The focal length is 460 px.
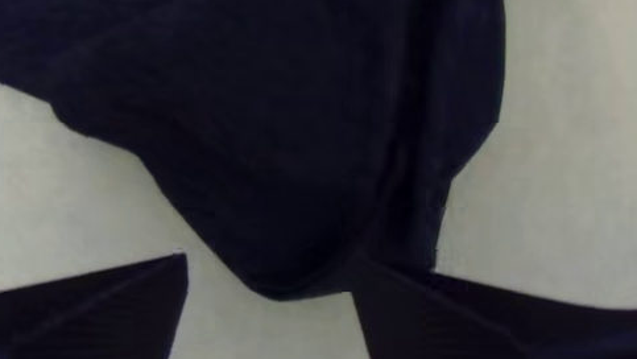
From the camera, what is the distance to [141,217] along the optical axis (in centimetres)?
15.5

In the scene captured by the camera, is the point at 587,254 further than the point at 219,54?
Yes

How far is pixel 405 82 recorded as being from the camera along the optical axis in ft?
0.53

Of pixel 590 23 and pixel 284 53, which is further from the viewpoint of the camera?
pixel 590 23

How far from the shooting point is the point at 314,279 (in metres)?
0.16

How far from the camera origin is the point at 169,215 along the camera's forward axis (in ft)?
0.52

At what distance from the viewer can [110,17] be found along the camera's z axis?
0.14 meters

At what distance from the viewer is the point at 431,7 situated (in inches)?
6.38

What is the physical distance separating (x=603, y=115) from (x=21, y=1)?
27.4 cm

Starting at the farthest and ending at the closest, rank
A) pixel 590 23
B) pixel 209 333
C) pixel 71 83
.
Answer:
pixel 590 23 → pixel 209 333 → pixel 71 83

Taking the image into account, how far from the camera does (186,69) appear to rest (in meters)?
0.14

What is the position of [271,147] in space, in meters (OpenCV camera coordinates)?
(-0.016, -0.011, 0.149)

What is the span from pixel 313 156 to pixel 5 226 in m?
0.12

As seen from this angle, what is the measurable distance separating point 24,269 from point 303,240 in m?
0.11

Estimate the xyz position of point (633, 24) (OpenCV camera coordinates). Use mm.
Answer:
(190, -86, 211)

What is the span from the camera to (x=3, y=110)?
135 mm

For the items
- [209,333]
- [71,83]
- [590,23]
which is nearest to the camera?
[71,83]

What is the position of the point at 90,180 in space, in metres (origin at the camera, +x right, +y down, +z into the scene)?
(-0.081, 0.001, 0.148)

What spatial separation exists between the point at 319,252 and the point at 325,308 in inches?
1.33

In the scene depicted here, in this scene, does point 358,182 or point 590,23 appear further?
point 590,23

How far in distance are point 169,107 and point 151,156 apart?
0.061ft

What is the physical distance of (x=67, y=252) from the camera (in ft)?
0.49

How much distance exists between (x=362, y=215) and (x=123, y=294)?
0.340ft
